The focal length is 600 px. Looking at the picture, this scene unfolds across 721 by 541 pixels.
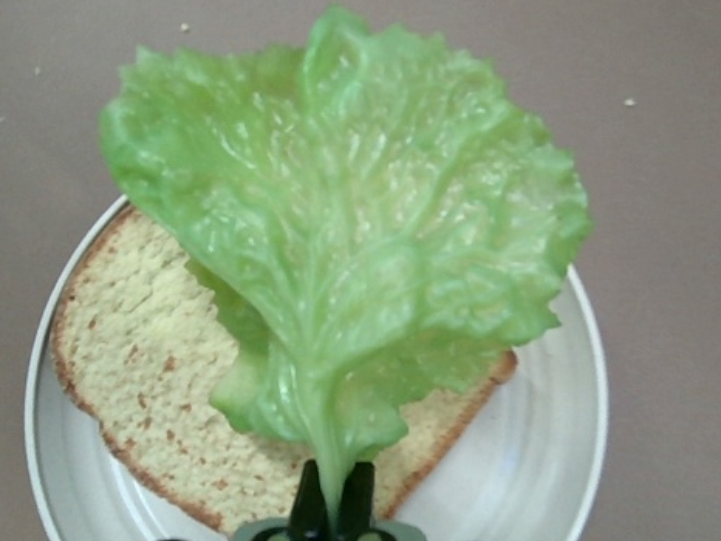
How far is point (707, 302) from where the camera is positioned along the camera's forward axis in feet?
0.752

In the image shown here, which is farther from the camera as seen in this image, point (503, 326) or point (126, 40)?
point (126, 40)

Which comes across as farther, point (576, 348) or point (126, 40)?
point (126, 40)

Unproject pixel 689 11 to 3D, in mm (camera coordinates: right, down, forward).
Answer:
(144, -114, 258)

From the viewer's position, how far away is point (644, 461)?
0.708 ft

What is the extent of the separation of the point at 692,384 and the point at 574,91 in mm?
128

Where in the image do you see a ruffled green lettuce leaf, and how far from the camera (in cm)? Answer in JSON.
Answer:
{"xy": [345, 248], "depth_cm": 13.6}

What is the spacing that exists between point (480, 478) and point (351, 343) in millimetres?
106

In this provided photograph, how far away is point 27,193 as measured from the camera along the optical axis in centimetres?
25.9

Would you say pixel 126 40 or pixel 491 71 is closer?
pixel 491 71

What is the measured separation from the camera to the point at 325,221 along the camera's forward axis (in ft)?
0.445

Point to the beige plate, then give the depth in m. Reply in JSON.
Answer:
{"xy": [548, 450], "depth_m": 0.205}

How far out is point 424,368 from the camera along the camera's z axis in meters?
0.151

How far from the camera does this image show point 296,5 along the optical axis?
0.889 feet

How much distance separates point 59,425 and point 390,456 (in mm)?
119

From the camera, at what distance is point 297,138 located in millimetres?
136

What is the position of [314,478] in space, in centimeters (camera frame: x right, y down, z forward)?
(-1.1, 5.1, 14.7)

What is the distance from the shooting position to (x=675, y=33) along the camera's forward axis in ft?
0.840

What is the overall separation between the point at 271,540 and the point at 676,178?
21.3 cm
